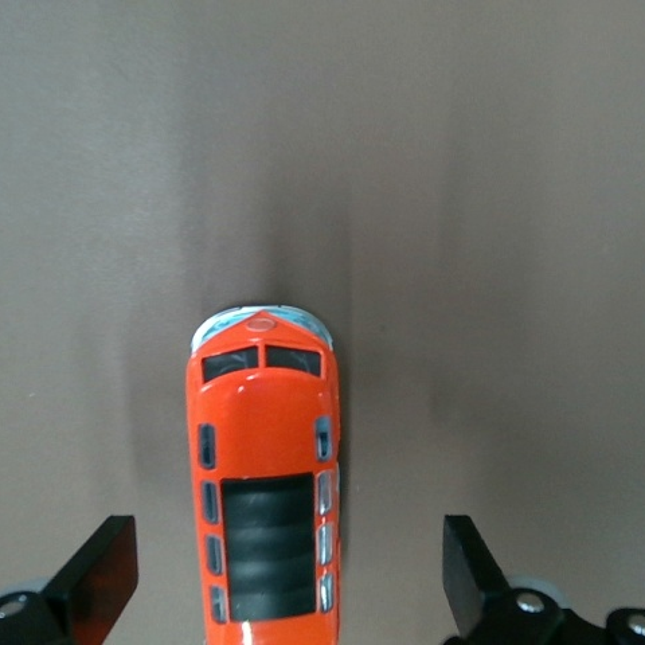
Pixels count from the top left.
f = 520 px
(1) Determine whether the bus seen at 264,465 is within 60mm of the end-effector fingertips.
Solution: yes
